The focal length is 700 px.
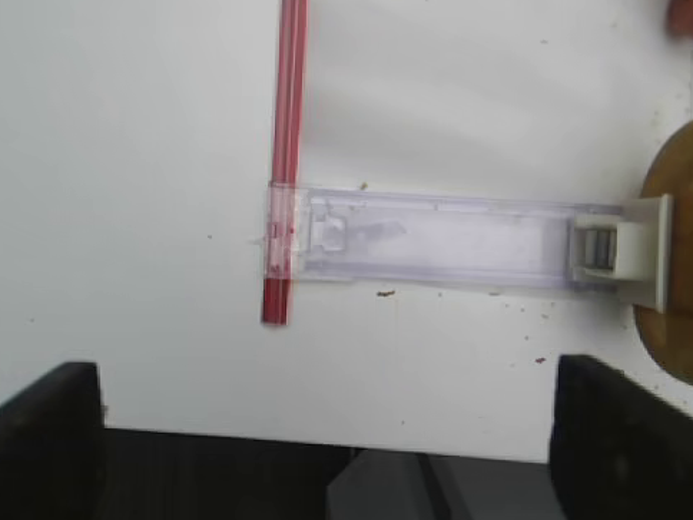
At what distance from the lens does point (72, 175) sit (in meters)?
0.282

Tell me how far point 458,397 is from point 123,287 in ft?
0.473

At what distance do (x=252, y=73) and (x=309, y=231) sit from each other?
6.7 cm

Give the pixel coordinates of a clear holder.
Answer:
[437,237]

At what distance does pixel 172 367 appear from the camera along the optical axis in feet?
0.942

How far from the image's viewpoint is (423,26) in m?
0.280

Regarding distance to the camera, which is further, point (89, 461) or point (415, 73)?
point (415, 73)

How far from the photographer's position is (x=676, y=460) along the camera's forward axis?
85mm

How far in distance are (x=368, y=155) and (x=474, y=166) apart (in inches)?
1.69

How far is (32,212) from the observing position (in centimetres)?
28.3

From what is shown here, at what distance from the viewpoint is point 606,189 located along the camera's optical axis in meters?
0.285

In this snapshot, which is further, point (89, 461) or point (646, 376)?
point (646, 376)

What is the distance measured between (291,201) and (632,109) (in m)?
0.141

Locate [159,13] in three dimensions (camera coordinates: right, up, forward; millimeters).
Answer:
(-75, 99, 278)

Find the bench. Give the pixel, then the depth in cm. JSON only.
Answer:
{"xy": [80, 108], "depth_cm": 28.0}

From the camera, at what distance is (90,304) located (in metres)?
0.285

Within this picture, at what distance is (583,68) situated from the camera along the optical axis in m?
0.282

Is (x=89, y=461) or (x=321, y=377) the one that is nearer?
(x=89, y=461)

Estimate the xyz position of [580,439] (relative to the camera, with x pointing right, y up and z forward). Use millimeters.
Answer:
(36, -27, 110)
